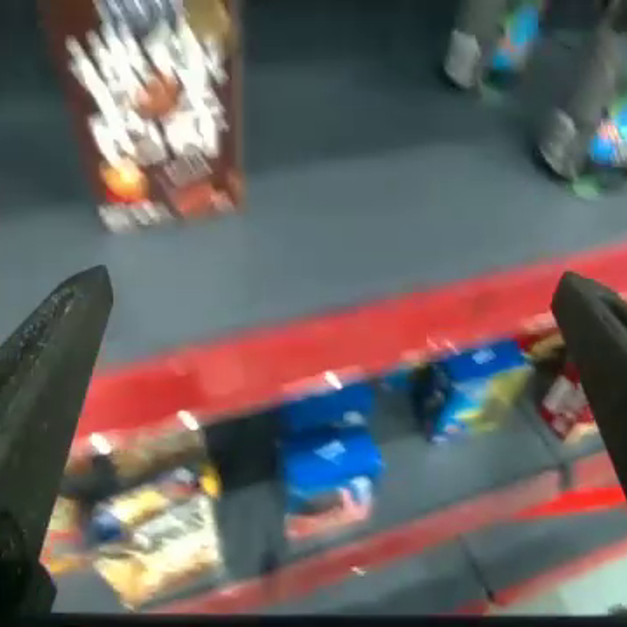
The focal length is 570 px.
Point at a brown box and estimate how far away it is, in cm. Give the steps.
Location: (145, 51)
Edges: (75, 115), (239, 115)
Size in pixels = 239 - 75 = 164 px
Actual size ~ 8.6 cm
Distance from the camera = focal length * actual size / size in pixels = 570 * 8.6 / 164 = 29.9 cm
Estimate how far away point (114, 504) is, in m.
0.503
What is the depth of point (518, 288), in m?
0.350
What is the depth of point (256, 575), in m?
0.622
